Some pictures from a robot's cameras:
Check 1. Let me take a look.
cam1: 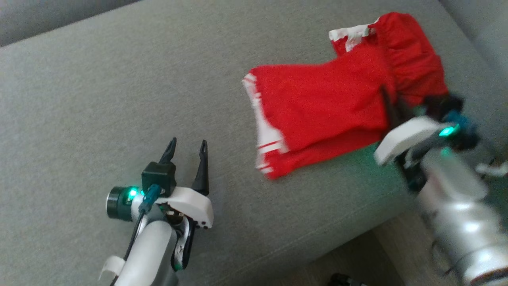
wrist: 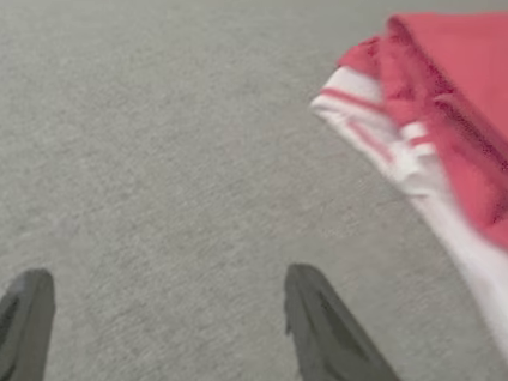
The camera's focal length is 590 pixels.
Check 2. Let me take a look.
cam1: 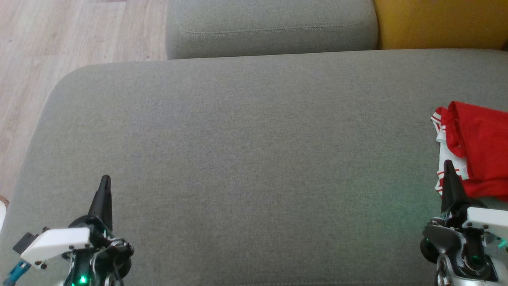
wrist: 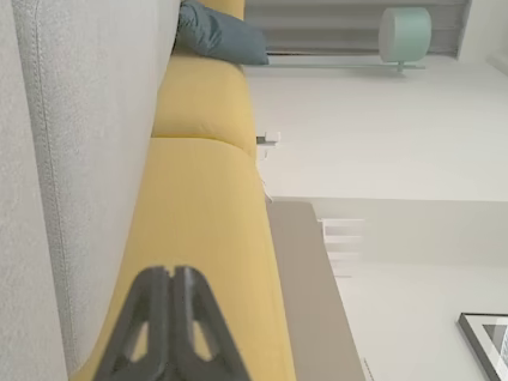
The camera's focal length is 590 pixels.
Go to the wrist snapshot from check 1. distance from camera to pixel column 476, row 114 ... 201 mm.
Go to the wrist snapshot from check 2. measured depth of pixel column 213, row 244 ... 1236 mm.
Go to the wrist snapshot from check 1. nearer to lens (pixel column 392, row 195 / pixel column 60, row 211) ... Pixel column 60, row 211.
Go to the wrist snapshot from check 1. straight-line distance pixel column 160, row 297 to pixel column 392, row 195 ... 96 mm.
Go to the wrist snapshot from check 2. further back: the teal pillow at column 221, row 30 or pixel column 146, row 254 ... The teal pillow at column 221, row 30.
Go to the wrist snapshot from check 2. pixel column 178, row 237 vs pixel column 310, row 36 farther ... Pixel column 310, row 36.
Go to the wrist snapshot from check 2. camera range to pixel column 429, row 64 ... 3800 mm.
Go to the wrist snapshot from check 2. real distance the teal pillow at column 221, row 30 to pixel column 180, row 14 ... 186 mm.
